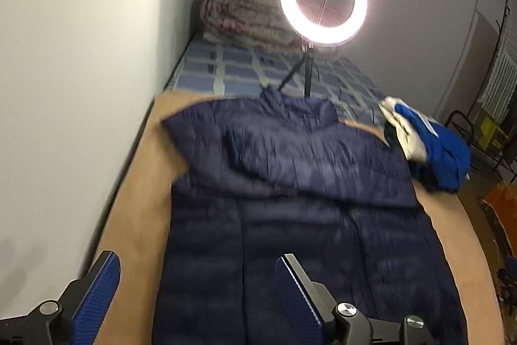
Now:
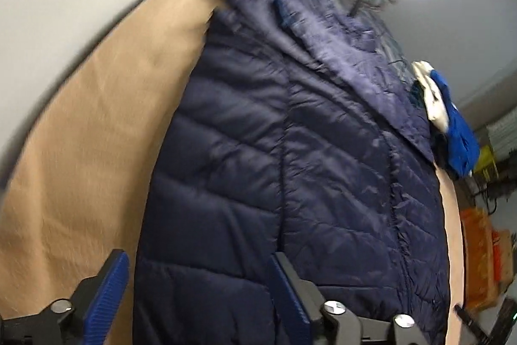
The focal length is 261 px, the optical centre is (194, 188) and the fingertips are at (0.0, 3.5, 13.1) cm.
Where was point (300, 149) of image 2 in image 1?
[259, 281]
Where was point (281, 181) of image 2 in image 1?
[244, 314]
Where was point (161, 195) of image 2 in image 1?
out of view
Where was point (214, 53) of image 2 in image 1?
[178, 230]
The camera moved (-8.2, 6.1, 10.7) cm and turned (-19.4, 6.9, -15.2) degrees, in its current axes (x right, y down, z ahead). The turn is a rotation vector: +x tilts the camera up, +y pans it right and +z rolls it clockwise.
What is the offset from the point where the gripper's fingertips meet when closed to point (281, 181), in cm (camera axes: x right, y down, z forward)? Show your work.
In image 1: (244, 314)
Lens distortion: noticeable, but triangulation still works here
With the camera's turn undone = (244, 314) rotated by (19.4, -6.9, 15.2) degrees = (189, 221)
Parallax in x = 189 - 281 = -92 px
Pixels from centre = 189 - 194 = -5 px
Depth = (focal length * move right - pixels from centre * move ahead) / parallax = (261 * (-8.2) - (-5) * 10.7) / (-92) = (-2140.2 - (-53.5)) / (-92) = -2086.7 / (-92) = 22.7 cm
Right of the camera ~ 7.8 cm
Down from the camera ~ -0.7 cm
From the fingertips = (right, down, depth) - fingertips = (7.8, -0.7, 22.7) - (0.0, 3.5, 13.1) = (7.8, -4.2, 9.6) cm
Between the fingers? no
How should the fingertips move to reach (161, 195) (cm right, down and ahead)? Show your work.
In image 1: out of view, so can't triangulate
Estimated depth ~ 17.3 cm
Right of the camera = (x - centre x) * depth / focal length = (161 - 194) * 17.3 / 261 = -2.2 cm
Down from the camera = (y - centre y) * depth / focal length = (195 - 188) * 17.3 / 261 = 0.5 cm
From the fingertips = (right, down, depth) - fingertips = (-2.2, 0.5, 17.3) - (0.0, 3.5, 13.1) = (-2.2, -3.0, 4.2) cm
Between the fingers? no
